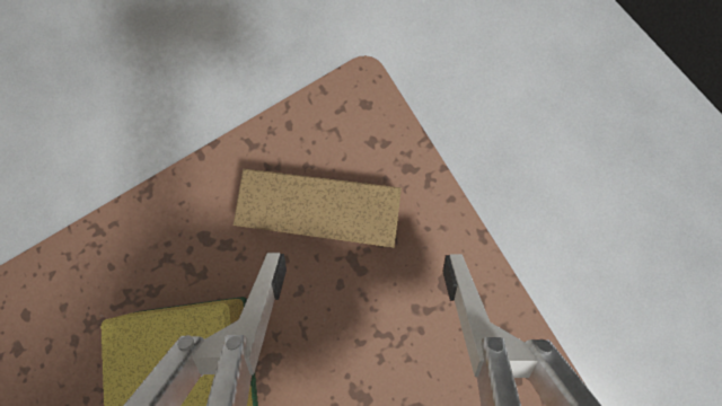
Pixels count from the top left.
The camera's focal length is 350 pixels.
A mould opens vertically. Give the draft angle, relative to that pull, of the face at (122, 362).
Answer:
Roughly 90 deg
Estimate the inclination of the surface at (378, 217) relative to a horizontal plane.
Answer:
Roughly 0 deg
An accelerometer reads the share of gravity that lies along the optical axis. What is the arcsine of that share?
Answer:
Roughly 81 deg
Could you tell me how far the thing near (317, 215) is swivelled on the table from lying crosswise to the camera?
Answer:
Roughly 8 deg
